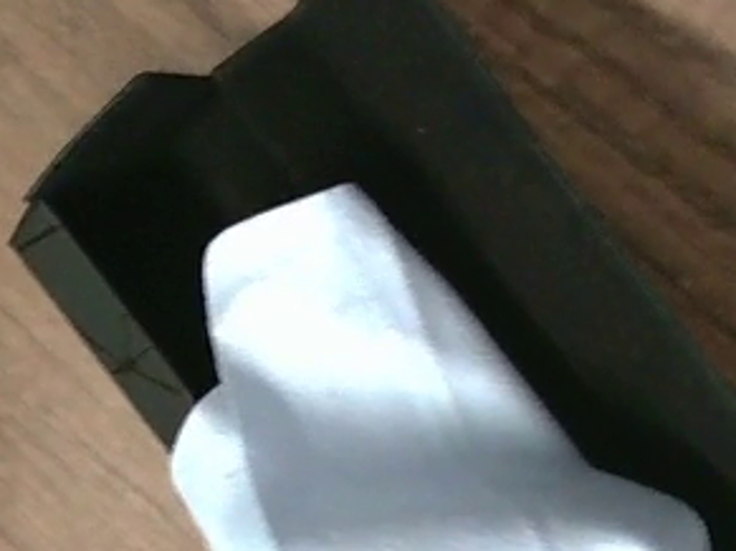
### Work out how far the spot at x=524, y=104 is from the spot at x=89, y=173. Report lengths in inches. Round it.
3

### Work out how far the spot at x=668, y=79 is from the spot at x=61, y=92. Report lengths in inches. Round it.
5

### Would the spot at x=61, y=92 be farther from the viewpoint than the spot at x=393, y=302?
yes

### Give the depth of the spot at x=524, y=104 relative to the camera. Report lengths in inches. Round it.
7

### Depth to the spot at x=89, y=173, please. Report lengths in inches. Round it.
7

